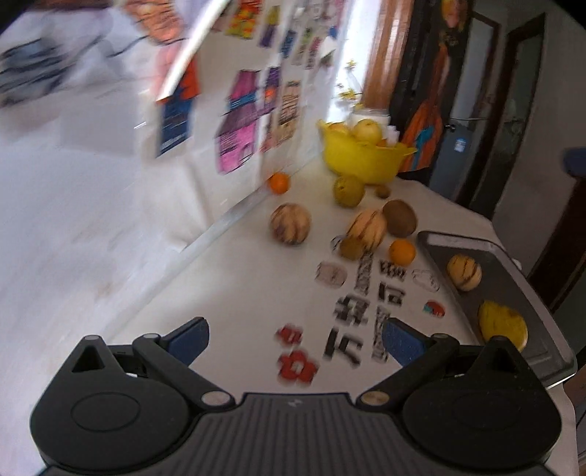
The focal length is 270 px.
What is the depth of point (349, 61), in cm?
51.8
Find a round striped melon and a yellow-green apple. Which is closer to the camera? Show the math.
Round striped melon: pixel (290, 223), depth: about 30.0 cm
Yellow-green apple: pixel (348, 190), depth: about 41.0 cm
Compare the depths: 30.0 < 41.0
Closer: round striped melon
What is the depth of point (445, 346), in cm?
8.4
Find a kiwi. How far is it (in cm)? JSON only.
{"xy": [400, 217], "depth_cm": 37.5}
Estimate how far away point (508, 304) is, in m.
0.301
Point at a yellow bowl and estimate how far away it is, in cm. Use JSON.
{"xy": [361, 159], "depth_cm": 48.6}
